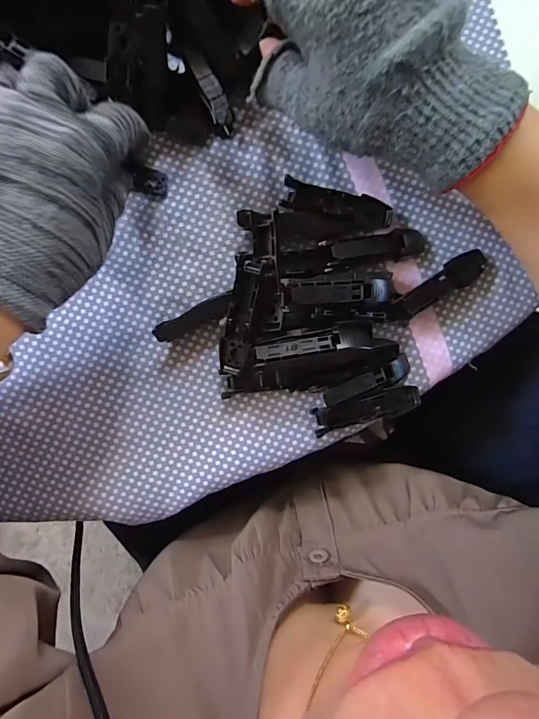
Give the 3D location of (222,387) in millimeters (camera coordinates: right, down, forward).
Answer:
(-30, 19, 262)

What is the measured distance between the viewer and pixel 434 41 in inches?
7.11

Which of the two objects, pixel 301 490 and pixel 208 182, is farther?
pixel 301 490

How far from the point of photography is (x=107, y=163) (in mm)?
192

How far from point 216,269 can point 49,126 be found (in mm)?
111

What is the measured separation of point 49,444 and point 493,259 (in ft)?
1.013

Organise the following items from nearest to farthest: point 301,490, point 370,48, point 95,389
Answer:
point 370,48 < point 95,389 < point 301,490

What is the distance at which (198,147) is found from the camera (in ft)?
0.863

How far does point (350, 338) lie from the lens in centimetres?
23.9

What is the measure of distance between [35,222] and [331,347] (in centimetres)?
15.2

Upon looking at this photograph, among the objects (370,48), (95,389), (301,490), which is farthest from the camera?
(301,490)

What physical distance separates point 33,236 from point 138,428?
131mm

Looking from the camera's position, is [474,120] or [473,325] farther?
[473,325]

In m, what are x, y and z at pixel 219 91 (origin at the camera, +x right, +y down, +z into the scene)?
(-0.028, -0.153, 0.239)

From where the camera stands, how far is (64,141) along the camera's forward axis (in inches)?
6.88

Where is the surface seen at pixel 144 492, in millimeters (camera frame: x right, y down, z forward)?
(-80, 85, 260)

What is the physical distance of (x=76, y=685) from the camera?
0.628 ft

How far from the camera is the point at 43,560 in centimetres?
109.9

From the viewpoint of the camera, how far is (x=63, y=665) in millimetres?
200

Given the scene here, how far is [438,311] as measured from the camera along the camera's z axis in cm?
26.4

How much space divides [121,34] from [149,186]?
0.074 m

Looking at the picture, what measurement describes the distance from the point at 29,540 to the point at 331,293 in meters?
1.215
